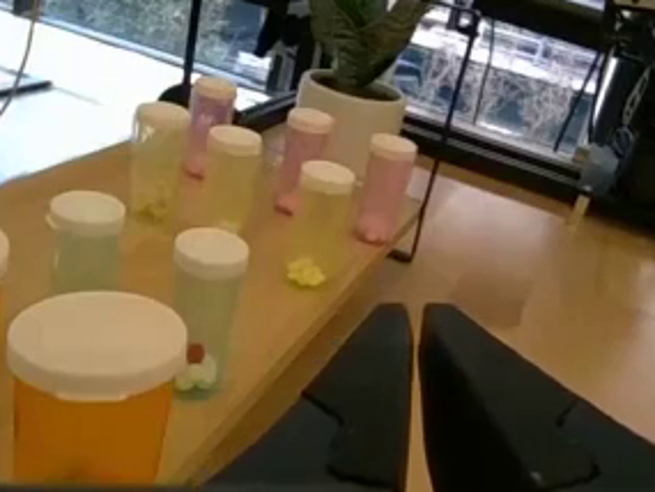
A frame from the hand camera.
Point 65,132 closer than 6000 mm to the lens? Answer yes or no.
Yes.

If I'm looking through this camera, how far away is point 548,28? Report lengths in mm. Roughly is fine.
1165 mm.

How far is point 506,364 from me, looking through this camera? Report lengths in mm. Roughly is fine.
82 mm.

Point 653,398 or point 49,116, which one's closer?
Point 653,398.

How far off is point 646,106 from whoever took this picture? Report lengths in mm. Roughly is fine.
675 mm.

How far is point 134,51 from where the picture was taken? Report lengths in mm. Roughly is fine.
3547 mm.

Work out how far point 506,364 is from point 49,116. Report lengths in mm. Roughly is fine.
3174 mm.

